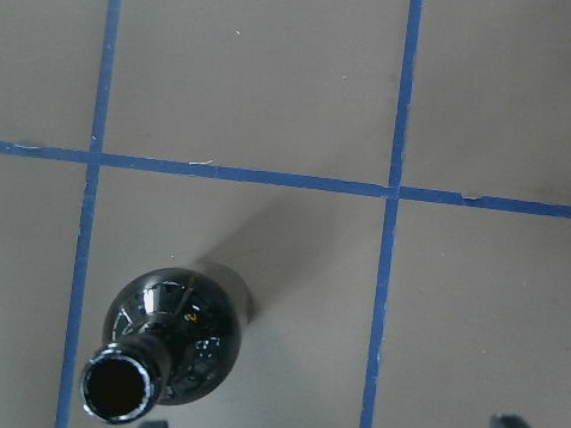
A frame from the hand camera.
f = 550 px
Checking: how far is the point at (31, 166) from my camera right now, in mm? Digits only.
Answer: 446
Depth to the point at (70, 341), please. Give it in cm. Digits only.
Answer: 44.1
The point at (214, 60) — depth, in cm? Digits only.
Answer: 44.8
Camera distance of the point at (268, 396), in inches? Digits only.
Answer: 17.2
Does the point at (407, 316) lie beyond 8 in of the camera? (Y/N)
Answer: Y
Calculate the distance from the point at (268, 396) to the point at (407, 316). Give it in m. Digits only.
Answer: 0.127
